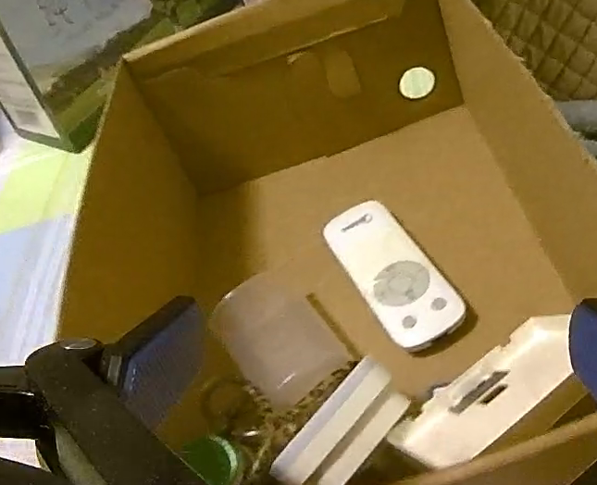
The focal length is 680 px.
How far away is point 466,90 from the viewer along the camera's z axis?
0.44m

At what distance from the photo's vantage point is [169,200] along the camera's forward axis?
0.44m

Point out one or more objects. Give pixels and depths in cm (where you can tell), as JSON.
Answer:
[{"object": "clear plastic jar", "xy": [279, 341]}, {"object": "smaller white block", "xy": [340, 438], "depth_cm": 27.6}, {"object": "green cap", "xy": [210, 461]}, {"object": "white square panel", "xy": [497, 405], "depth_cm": 27.8}]

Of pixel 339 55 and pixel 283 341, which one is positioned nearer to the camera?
pixel 283 341

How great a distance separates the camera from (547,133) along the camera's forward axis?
0.27m

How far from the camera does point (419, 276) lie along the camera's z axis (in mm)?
369

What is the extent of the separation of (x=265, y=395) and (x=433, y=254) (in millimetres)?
131

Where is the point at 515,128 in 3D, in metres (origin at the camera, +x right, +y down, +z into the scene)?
(0.109, -0.057, 0.336)

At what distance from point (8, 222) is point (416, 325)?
1.324 feet

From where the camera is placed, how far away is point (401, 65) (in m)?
0.45

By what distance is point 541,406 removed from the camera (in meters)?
0.27

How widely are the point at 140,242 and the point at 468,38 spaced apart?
8.53 inches

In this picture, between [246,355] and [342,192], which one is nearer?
[246,355]

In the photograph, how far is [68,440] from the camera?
0.08 metres

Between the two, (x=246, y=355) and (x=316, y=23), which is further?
(x=316, y=23)

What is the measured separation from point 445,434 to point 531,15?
0.54 m

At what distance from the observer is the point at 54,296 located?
498 millimetres

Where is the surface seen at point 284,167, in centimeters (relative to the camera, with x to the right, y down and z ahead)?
(-1.0, -5.3, 49.7)
